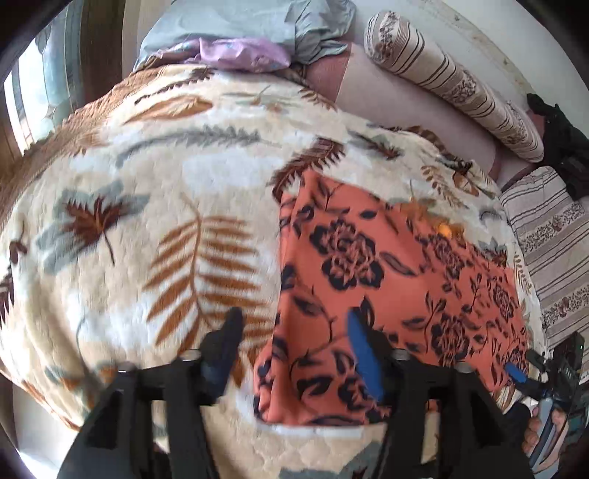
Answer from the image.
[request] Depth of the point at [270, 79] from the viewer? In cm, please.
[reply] 43.7 cm.
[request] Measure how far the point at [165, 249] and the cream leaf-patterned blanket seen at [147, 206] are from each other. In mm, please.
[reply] 62 mm.
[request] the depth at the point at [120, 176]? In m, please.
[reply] 0.209 m.
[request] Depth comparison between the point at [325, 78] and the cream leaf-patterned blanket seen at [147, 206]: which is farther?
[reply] The point at [325, 78].
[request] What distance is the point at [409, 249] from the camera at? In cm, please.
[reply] 23.2 cm.
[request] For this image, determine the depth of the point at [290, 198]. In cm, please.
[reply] 25.2 cm.
